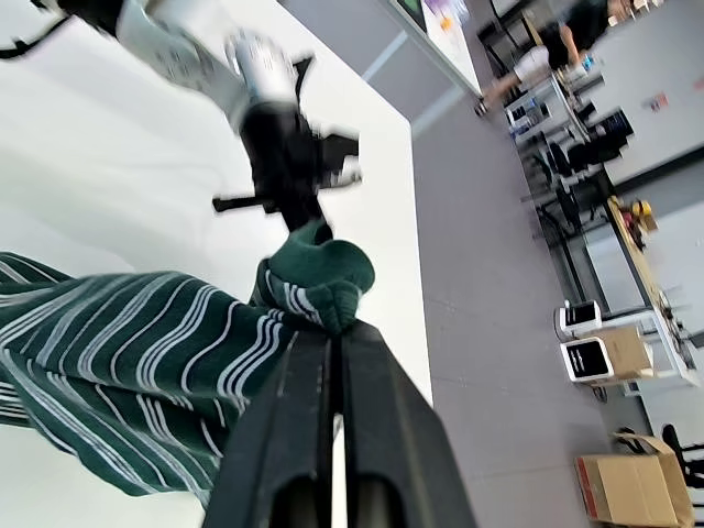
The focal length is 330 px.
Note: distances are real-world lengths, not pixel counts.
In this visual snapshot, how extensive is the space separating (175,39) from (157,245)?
193 millimetres

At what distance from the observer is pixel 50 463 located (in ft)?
0.810

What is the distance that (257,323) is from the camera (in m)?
0.113

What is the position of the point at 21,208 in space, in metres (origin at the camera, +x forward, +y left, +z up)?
(0.283, 0.282, 0.067)

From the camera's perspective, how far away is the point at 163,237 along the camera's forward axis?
361 millimetres

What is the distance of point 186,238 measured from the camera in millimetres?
378

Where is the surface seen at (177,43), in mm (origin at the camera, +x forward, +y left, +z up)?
(245, 127, 179)

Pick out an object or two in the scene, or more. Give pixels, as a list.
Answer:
- shirt [132,352]

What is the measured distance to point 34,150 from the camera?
0.305 metres

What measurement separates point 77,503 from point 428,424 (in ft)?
1.054

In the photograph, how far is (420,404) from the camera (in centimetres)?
6.5

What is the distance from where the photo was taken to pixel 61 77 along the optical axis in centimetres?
33.9

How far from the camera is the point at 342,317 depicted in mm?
86

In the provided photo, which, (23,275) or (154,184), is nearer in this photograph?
(23,275)

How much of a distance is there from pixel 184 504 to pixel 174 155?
0.368m

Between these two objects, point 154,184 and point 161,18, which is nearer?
point 161,18

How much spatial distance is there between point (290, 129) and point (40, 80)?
0.921ft
